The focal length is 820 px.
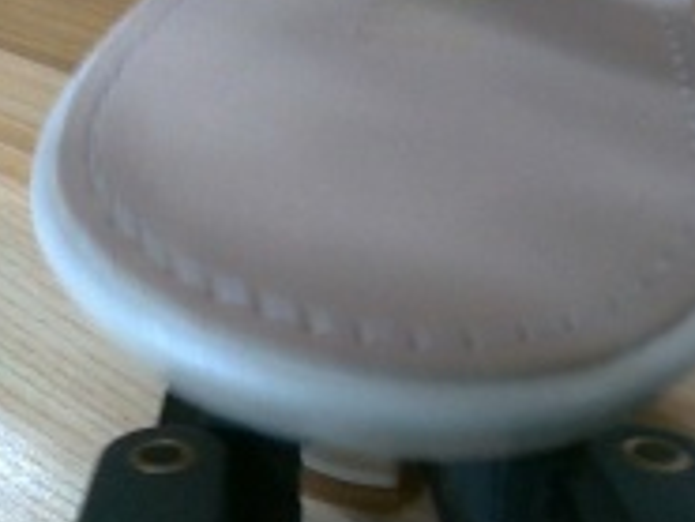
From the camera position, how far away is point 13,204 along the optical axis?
138mm

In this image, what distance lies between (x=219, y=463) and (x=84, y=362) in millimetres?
60

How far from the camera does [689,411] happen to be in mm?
115

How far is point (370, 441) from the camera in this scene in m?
0.077

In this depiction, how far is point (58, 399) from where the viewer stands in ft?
0.386

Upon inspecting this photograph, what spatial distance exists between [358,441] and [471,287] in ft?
0.068

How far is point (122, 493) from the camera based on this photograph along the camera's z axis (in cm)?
6.4

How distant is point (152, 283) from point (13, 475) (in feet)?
0.158

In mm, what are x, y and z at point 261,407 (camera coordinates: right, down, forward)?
(-8, 14, 77)

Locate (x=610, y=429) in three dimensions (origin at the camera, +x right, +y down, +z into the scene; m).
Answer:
(0.024, 0.015, 0.075)

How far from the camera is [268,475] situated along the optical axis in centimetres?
7.4

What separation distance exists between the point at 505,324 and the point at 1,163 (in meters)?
0.098

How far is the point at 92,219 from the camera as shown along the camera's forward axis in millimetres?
87

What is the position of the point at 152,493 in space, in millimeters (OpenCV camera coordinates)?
(-16, 19, 64)

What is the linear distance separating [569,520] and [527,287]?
0.024 m

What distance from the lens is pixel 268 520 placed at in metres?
0.072

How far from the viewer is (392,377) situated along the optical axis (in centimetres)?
7.7
